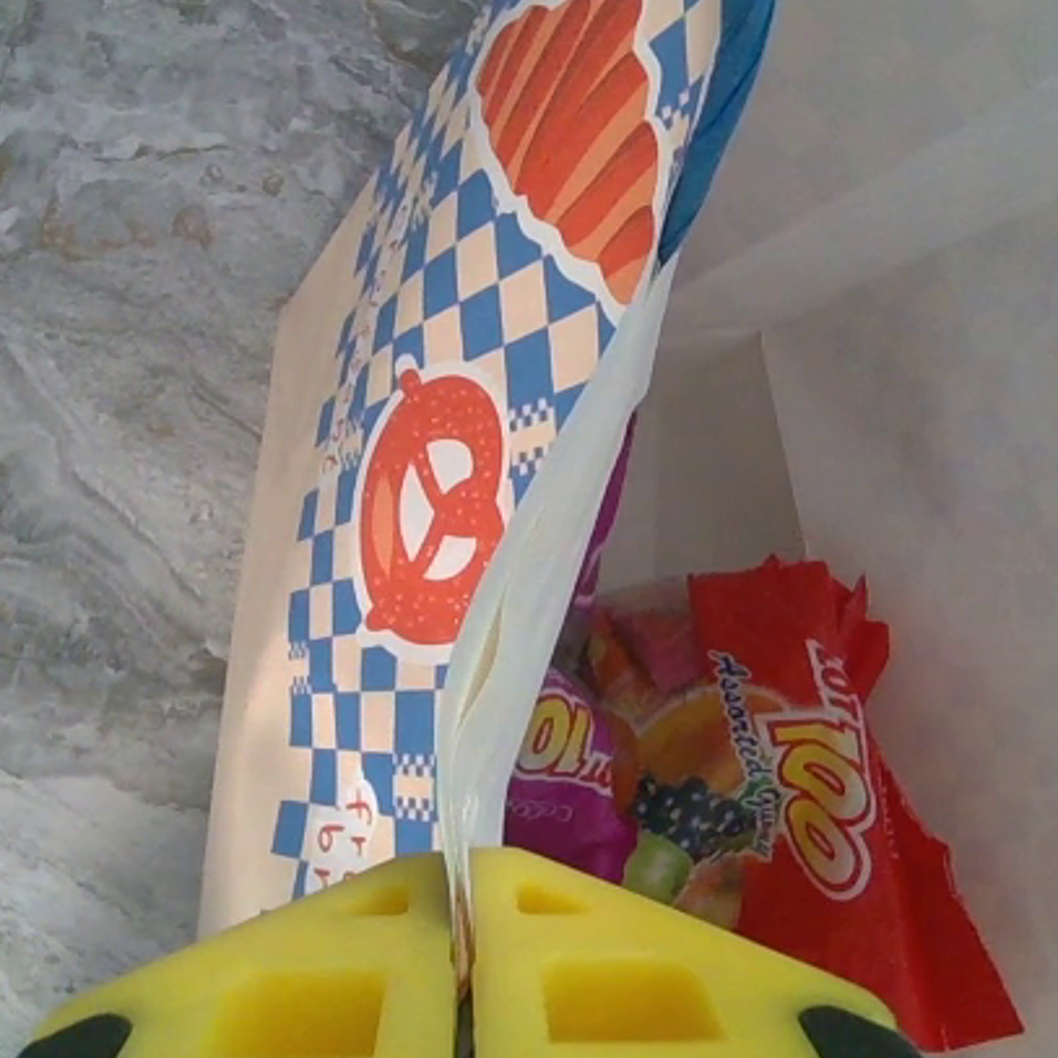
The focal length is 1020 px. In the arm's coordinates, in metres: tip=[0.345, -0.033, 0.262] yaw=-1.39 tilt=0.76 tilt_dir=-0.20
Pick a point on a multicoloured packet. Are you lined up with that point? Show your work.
Multicoloured packet: pixel (783, 833)
Spot straight below the gripper: (193, 811)
Error right in the picture ≈ 0.142 m
Error up in the picture ≈ -0.004 m
Picture right, in the arm's axes = (cos(yaw), sin(yaw)) = (cos(-1.39), sin(-1.39)) = (0.180, -0.984)
Picture up, in the arm's axes = (-sin(yaw), cos(yaw)) = (0.984, 0.180)
Move = error right * picture right + error up * picture up = 0.142 * (0.180, -0.984) + (-0.004) * (0.984, 0.180) = (0.022, -0.140) m
Goal = tip + move = (0.345, -0.033) + (0.022, -0.140) = (0.367, -0.173) m
Length of the move = sqrt(0.022^2 + (-0.140)^2) = 0.142 m
Lined up (within 0.02 m)? 0.142 >= 0.02, so no
